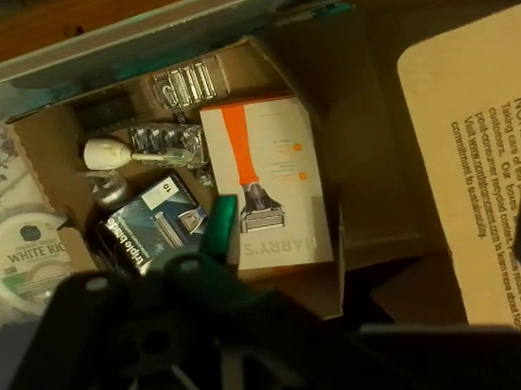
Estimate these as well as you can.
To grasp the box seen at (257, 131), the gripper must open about 11 centimetres.
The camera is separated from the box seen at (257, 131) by 52 centimetres.
